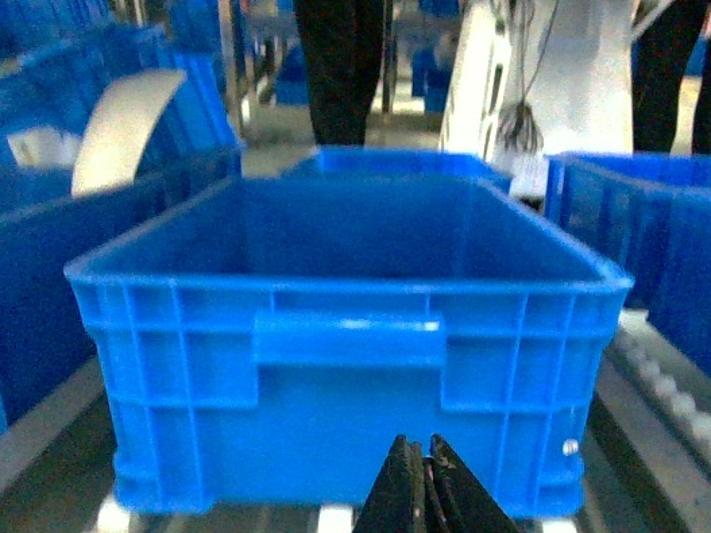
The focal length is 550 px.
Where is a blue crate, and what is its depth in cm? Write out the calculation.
Pixel: (271, 348)
Edge pixels: (96, 342), (602, 348)
Size in pixels = √((602 − 96)² + (348 − 342)²) = 506 px
True size ≈ 29.3 cm
Depth = focal length × true size ÷ size in pixels = 550 × 29.3 ÷ 506 = 31.8 cm
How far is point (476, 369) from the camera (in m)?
0.315
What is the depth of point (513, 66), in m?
1.483
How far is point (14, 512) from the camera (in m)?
0.360
